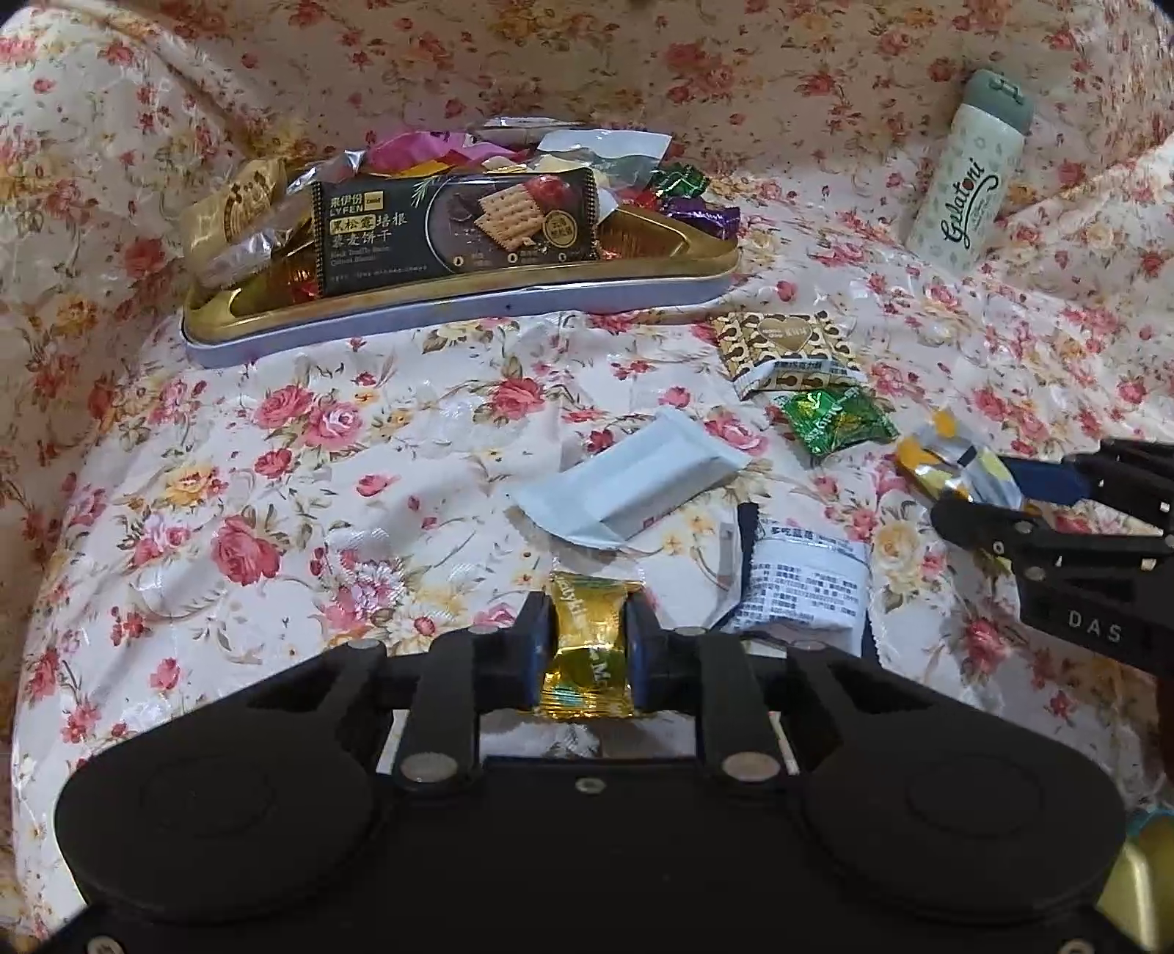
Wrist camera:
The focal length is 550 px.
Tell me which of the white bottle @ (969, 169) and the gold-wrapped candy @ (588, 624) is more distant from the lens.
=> The white bottle
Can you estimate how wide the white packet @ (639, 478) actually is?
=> 2.9 centimeters
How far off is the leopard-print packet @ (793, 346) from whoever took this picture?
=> 23.7 centimeters
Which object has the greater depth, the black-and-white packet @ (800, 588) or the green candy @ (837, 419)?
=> The green candy
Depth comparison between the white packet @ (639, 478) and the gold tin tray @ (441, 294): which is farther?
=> The gold tin tray
